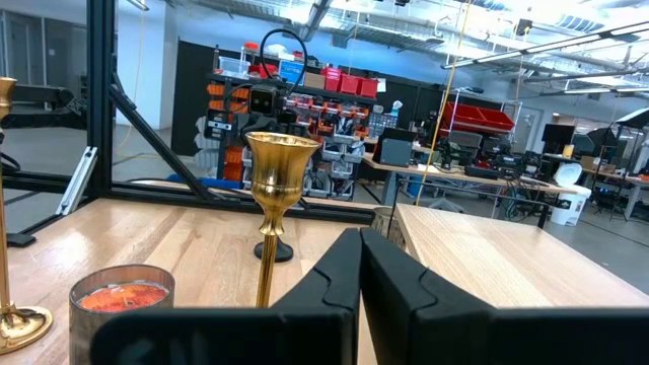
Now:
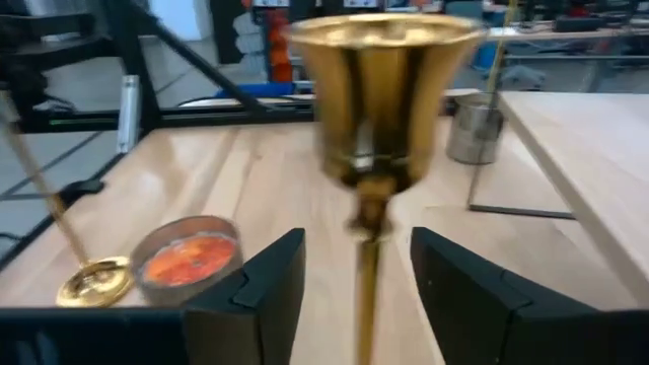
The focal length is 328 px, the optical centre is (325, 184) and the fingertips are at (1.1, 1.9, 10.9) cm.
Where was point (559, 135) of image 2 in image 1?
[422, 231]
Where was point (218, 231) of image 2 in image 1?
[155, 281]
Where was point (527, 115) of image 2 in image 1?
[409, 218]
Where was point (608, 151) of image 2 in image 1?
[449, 244]
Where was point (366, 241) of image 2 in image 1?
[266, 232]
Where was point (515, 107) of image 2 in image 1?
[403, 213]
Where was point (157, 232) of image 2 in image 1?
[100, 273]
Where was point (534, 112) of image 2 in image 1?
[414, 217]
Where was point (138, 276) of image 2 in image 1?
[75, 306]
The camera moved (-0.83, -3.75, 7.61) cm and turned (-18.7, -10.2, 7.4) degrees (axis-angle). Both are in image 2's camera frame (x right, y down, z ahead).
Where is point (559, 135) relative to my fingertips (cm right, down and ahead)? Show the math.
Match in image 1: (422, 231)
Lens distortion: small
With the camera's turn undone = (422, 231) rotated by (18.7, 10.2, -7.4) degrees = (491, 104)
Shift in x = 491 - 559 = -68 px
Pixels from centre = 491 - 325 = 166 px
Depth = (focal length · move right - pixels from centre · move ahead) / shift = (328 · (-0.83) - 166 · 7.61) / (-68) = (-272.24 - 1263.26) / (-68) = -1535.5 / (-68) = 22.6 cm
Right of the camera ≈ 16.4 cm
Down from the camera ≈ -3.4 cm
Offset = (right, down, depth) - fingertips = (16.4, -3.4, 22.6) - (1.1, 1.9, 10.9) = (15.3, -5.3, 11.7) cm
Would closing now pinch that exact spot? no
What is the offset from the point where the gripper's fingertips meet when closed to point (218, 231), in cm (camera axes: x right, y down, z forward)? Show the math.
Match in image 1: (155, 281)
Lens distortion: small
With the camera's turn undone = (155, 281) rotated by (18.7, 10.2, -7.4) degrees = (235, 184)
Shift in y = 184 - 231 = -47 px
Pixels from centre = 184 - 184 = 0 px
Depth = (focal length · move down - pixels from centre · move ahead) / shift = (328 · (-3.75) - 0 · 7.61) / (-47) = (-1230 - 0) / (-47) = -1230 / (-47) = 26.2 cm
Right of the camera = (x - centre x) · depth / focal length = (218 - 325) · 26.2 / 328 = -8.5 cm
Down from the camera = (y - centre y) · depth / focal length = (231 - 184) · 26.2 / 328 = 3.8 cm
Offset = (right, down, depth) - fingertips = (-8.5, 3.8, 26.2) - (1.1, 1.9, 10.9) = (-9.6, 1.9, 15.3) cm
Would closing now pinch that exact spot? no
